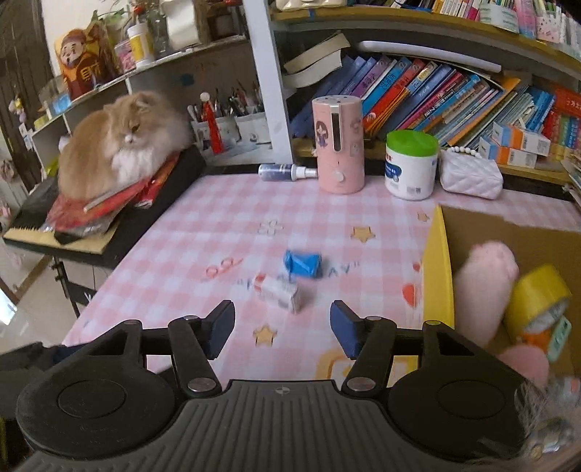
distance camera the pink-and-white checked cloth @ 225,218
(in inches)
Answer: Its depth is about 17.9 inches.
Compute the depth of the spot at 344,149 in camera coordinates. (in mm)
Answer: The depth is 403 millimetres.
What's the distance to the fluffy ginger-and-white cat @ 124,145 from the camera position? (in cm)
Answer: Depth: 46.9 centimetres.
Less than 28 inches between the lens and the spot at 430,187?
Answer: Yep
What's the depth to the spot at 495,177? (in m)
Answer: Depth: 0.349 metres.
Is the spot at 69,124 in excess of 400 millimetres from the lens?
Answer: Yep
